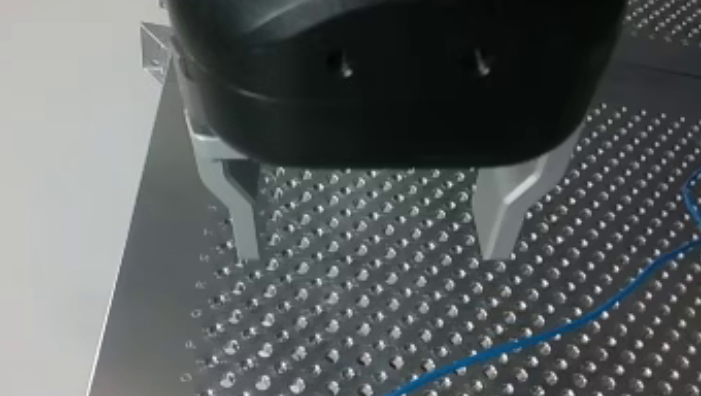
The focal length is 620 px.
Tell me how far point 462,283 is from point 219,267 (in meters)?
0.17

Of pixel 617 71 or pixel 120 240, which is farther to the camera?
pixel 617 71

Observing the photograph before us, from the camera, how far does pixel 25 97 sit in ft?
1.49

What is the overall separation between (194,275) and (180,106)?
0.15 meters

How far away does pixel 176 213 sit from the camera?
41.6 centimetres

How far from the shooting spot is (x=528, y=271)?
0.46 m

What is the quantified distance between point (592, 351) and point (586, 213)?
0.12m

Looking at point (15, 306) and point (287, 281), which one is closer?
point (15, 306)

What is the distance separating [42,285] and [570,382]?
33.1 centimetres

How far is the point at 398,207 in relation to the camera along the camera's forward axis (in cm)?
46.2

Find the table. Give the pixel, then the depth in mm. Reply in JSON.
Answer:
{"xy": [293, 368], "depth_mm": 366}

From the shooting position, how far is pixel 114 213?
0.41m

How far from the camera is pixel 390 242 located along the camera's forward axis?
0.44 meters

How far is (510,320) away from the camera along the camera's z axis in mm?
426

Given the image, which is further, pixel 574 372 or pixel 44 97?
pixel 44 97

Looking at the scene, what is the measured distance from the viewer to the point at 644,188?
53.3cm

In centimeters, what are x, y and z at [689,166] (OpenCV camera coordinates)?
(29.6, -2.7, 56.4)

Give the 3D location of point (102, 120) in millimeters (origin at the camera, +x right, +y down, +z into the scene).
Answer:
(-182, -57, 455)
